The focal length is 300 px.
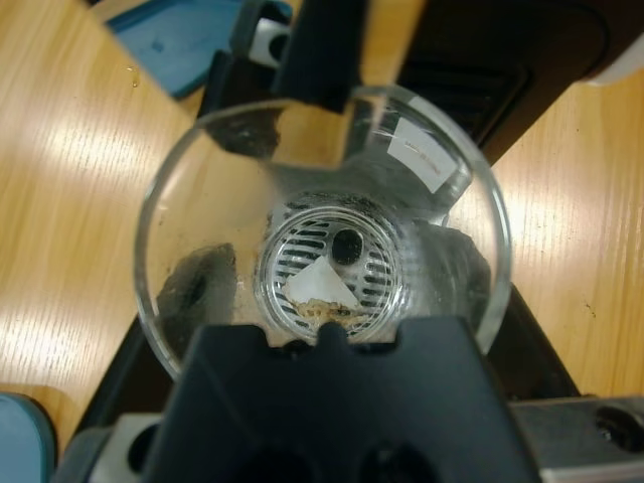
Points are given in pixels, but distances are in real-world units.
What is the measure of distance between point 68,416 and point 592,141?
0.333m

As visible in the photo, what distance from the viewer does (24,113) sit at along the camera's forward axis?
0.204 m

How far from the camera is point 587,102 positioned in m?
0.163

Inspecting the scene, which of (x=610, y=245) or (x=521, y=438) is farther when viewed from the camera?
(x=610, y=245)

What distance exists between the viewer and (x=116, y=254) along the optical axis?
180 mm

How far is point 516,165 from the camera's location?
0.163 metres

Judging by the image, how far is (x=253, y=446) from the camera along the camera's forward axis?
1.65 inches

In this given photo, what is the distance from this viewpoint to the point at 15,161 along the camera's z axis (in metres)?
0.198

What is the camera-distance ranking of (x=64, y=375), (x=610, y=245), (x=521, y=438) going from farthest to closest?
1. (x=64, y=375)
2. (x=610, y=245)
3. (x=521, y=438)

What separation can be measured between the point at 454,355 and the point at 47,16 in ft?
1.165

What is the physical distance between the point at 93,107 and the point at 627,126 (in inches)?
12.85

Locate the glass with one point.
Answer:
[322, 226]

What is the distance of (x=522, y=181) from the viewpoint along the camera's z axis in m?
0.161

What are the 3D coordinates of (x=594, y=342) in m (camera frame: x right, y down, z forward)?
(0.132, 0.041, 0.146)

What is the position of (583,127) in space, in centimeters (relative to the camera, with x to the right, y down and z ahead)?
(14.0, -7.4, 16.2)

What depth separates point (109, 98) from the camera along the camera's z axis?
197mm

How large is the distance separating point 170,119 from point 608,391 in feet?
0.941

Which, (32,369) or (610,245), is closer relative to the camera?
(610,245)
